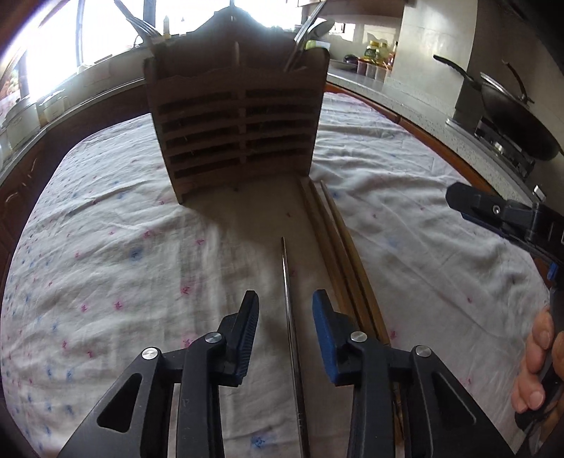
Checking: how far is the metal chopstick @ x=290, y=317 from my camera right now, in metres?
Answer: 0.128 m
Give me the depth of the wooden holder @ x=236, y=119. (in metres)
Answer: 0.150 m
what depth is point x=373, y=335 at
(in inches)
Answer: 4.7 in
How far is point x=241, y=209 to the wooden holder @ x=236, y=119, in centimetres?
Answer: 7.7 cm
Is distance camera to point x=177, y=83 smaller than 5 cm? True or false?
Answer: False
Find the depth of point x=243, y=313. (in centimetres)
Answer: 9.4 cm
